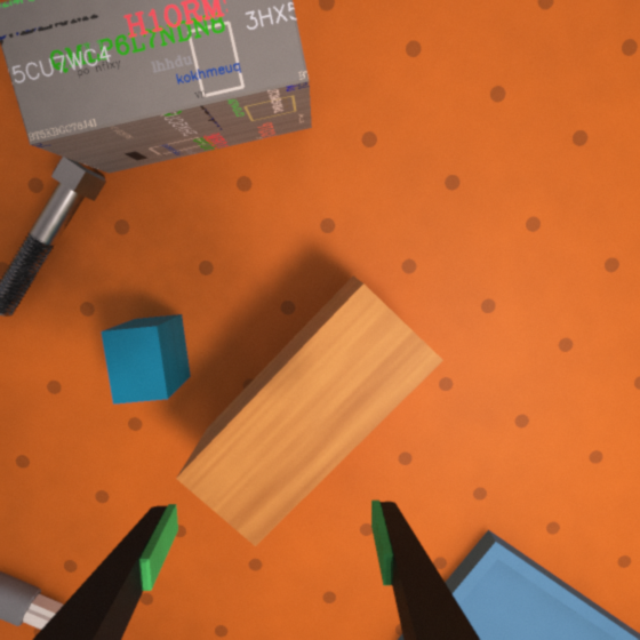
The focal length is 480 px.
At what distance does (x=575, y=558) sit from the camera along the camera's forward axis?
24.9 centimetres

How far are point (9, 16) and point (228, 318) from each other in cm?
13.5

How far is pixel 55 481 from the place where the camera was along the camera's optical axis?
9.54 inches

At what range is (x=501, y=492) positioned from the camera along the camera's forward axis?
244 millimetres

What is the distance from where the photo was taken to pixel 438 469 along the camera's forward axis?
0.794 feet

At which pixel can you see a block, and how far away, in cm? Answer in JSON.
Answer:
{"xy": [306, 410], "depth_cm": 18.1}

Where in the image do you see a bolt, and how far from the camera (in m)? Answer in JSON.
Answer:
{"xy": [48, 229], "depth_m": 0.210}

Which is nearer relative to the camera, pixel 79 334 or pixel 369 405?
pixel 369 405

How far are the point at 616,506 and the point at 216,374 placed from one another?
21.4 cm

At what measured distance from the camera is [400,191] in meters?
0.222

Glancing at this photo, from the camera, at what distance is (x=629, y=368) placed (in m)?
0.235

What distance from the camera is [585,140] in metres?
0.219

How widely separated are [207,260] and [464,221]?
122mm

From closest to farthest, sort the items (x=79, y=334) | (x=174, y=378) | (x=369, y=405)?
1. (x=369, y=405)
2. (x=174, y=378)
3. (x=79, y=334)

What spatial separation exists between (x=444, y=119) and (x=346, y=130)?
4.4cm

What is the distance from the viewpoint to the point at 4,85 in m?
0.215

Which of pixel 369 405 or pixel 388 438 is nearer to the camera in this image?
pixel 369 405

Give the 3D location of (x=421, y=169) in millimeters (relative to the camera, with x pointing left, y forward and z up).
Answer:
(-47, 221, 69)

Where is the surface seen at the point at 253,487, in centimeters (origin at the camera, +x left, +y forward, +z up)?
(2.6, 18.6, -6.5)

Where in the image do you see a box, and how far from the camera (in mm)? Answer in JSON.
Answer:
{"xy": [153, 76], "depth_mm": 156}

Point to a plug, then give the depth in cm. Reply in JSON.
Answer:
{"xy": [24, 602], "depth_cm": 23.8}
